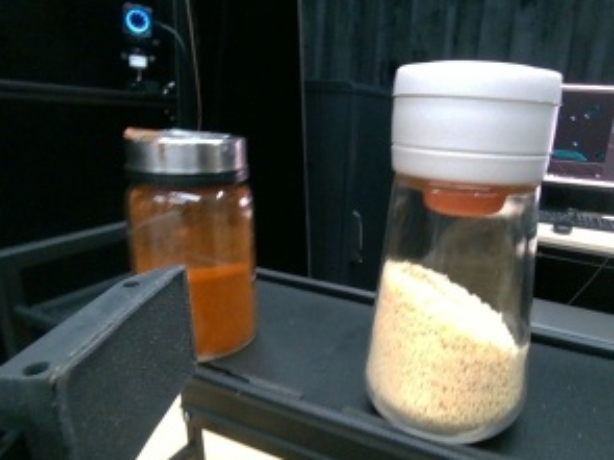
Is the thick white lid @ (475, 107) positioned on the right or on the left of the orange jar @ (190, 205), as seen in the image?

right

With the thick white lid @ (475, 107) as reference, answer right or left: where is the metal lid @ (173, 150) in the image?

left

Which is it in the photo: is the orange jar @ (190, 205) up or down from the thick white lid @ (475, 107)?

down

Would the metal lid @ (173, 150) be narrow enough for fingers opened to 4.4cm? (Y/N)

Y

